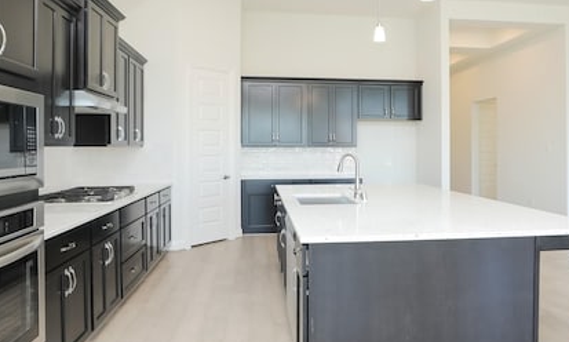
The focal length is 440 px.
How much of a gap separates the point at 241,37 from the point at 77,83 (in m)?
3.83

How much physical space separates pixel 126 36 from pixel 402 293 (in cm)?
477

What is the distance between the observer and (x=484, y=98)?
813cm

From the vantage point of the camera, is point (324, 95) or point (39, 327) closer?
point (39, 327)

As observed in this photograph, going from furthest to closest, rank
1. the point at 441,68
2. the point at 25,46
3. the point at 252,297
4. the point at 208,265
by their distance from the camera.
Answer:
the point at 441,68 → the point at 208,265 → the point at 252,297 → the point at 25,46

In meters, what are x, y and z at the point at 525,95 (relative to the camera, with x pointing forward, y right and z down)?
(6.80, 3.96, -1.23)

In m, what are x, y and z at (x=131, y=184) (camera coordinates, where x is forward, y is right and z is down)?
(5.41, -1.79, 0.14)

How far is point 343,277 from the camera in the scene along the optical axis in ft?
6.79

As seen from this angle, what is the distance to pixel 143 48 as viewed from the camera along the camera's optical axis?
550 cm

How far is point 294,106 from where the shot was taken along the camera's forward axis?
6.37 metres

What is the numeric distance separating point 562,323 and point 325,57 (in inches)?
193

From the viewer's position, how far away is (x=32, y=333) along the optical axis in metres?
2.03

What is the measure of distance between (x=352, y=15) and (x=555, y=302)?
4.94 meters

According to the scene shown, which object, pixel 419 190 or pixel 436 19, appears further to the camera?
pixel 436 19

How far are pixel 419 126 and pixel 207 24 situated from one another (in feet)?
11.5

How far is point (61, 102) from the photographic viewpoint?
3.12m

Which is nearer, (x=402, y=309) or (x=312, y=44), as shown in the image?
(x=402, y=309)

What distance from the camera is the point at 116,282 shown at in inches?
134

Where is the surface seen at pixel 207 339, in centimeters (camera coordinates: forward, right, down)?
(297, -48, 108)

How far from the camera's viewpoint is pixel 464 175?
8.83 m

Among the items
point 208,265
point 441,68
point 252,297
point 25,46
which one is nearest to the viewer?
point 25,46

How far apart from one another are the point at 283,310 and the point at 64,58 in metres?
2.39

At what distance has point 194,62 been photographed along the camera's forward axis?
5.57 meters
